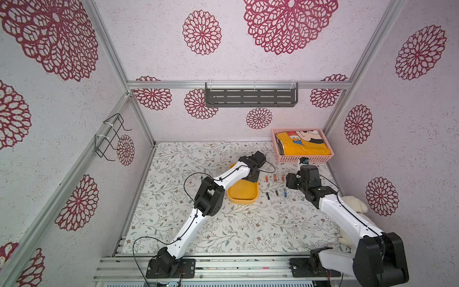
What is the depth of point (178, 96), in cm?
102.2
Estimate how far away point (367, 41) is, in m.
0.818
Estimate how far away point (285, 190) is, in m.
1.002
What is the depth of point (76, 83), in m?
0.658
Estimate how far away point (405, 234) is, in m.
0.691
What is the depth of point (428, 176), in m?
0.608
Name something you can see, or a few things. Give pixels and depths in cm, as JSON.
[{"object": "yellow cartoon towel", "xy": [303, 142], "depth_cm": 113.2}]
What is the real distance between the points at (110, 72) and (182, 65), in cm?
34.3
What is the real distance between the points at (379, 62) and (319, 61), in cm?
24.9
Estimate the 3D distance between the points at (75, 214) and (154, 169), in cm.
47.6
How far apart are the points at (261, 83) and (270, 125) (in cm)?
32.9
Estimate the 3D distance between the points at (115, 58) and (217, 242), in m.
0.981
